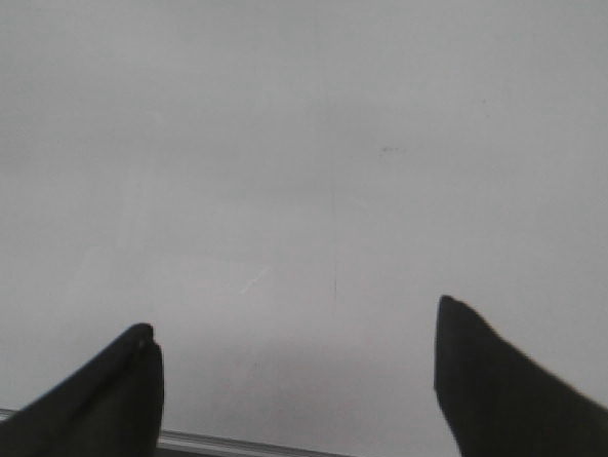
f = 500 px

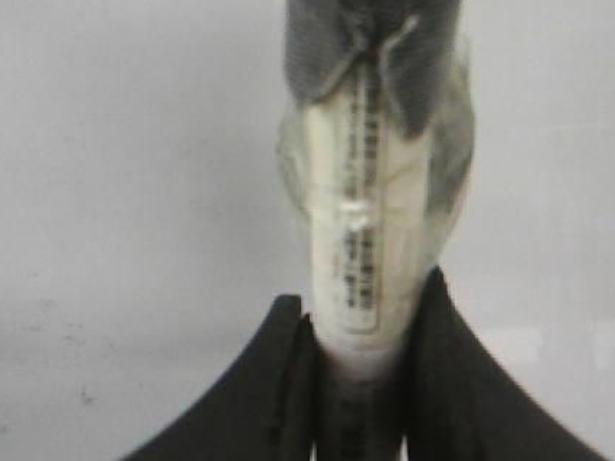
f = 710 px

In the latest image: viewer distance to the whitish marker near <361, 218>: 4 inches
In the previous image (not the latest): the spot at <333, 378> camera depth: 14 inches
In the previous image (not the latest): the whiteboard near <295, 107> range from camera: 11 inches
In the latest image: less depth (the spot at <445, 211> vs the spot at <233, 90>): The spot at <445, 211>
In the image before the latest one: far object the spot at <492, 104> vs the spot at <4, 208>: The spot at <4, 208>
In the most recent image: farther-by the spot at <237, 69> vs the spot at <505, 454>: 3 inches
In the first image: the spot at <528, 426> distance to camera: 3 inches
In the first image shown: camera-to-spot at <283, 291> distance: 13 inches
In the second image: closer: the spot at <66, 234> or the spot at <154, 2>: The spot at <154, 2>
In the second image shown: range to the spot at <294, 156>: 4 inches
